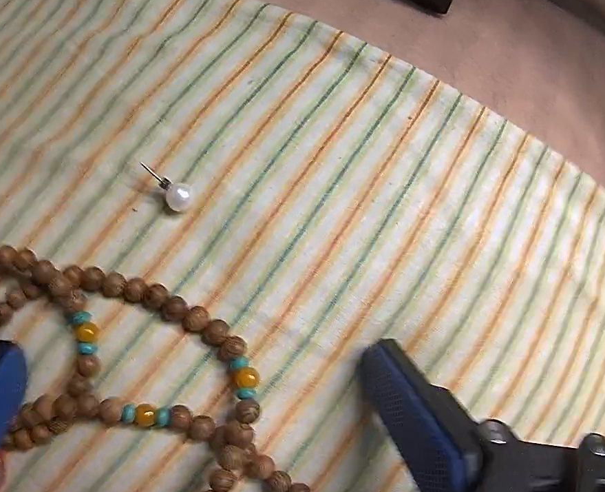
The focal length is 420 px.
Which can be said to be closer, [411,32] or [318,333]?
[318,333]

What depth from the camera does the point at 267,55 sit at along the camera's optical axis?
134mm

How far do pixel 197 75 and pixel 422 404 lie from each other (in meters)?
0.117

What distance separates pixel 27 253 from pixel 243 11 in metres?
0.112

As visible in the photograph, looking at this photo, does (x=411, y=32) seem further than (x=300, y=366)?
Yes

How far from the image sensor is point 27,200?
0.112 m

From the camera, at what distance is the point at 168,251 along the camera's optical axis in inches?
4.52

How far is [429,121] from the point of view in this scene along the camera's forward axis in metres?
0.135

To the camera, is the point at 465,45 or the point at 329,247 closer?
the point at 329,247

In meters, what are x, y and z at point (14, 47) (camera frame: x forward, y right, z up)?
(0.123, -0.108, 0.079)

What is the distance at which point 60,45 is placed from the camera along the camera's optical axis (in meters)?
0.126

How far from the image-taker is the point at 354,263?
12.1cm

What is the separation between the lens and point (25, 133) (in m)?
0.117

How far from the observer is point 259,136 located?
0.415 ft

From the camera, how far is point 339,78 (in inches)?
5.32

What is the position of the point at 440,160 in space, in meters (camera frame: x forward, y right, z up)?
(0.132, 0.046, 0.027)

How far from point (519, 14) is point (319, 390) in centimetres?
19.2

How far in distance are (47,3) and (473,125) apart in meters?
0.172

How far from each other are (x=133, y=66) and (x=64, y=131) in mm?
33

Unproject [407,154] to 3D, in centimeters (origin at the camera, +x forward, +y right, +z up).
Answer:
(13.1, 3.4, 2.8)

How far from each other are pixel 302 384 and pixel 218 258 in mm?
42
